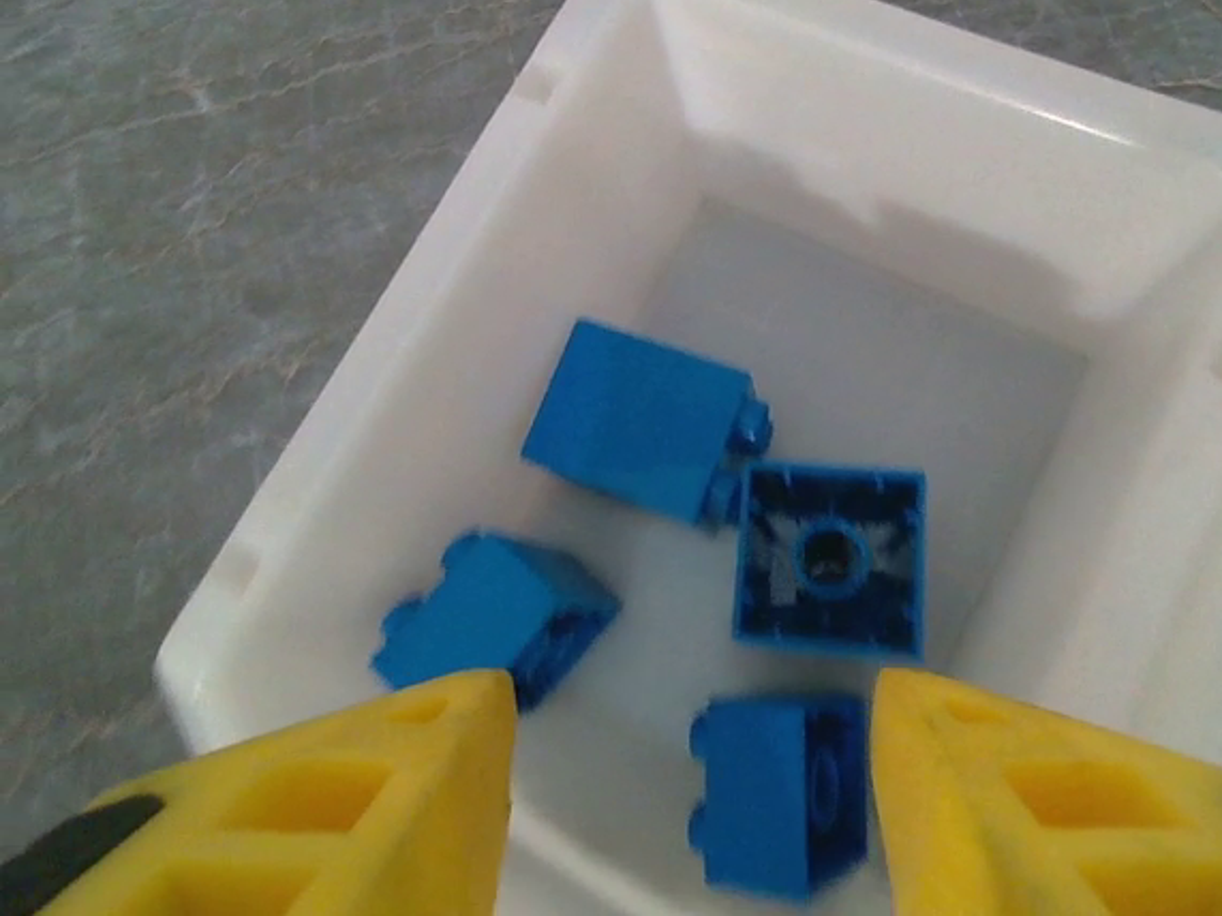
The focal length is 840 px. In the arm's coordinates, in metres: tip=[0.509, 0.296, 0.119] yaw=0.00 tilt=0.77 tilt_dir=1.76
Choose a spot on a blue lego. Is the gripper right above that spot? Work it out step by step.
Blue lego: pixel (645, 422)
Going straight down, the gripper lands at: (759, 686)
Offset right in the image ≈ -0.020 m
Offset up in the image ≈ 0.050 m
Image right, in the arm's axes = (cos(yaw), sin(yaw)) = (cos(0.00), sin(0.00)) = (1.000, 0.000)
Image up, in the arm's axes = (-sin(yaw), cos(yaw)) = (0.000, 1.000)
Move = offset right × image right + offset up × image up = -0.020 × (1.000, 0.000) + 0.050 × (0.000, 1.000) = (-0.020, 0.050) m
New position = tip + move = (0.509, 0.296) + (-0.020, 0.050) = (0.489, 0.346) m
Distance to move = √((-0.020)² + 0.050²) = 0.054 m
Lined up (within 0.02 m)? 0.054 ≥ 0.02, so no
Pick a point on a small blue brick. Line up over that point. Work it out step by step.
Small blue brick: pixel (835, 536)
Going straight down, the gripper lands at: (759, 686)
Offset right in the image ≈ 0.015 m
Offset up in the image ≈ 0.026 m
Image right, in the arm's axes = (cos(yaw), sin(yaw)) = (cos(0.00), sin(0.00)) = (1.000, 0.000)
Image up, in the arm's axes = (-sin(yaw), cos(yaw)) = (0.000, 1.000)
Move = offset right × image right + offset up × image up = 0.015 × (1.000, 0.000) + 0.026 × (0.000, 1.000) = (0.015, 0.026) m
New position = tip + move = (0.509, 0.296) + (0.015, 0.026) = (0.524, 0.322) m
Distance to move = √(0.015² + 0.026²) = 0.030 m
Lined up before moving (within 0.02 m)? 0.030 ≥ 0.02, so no
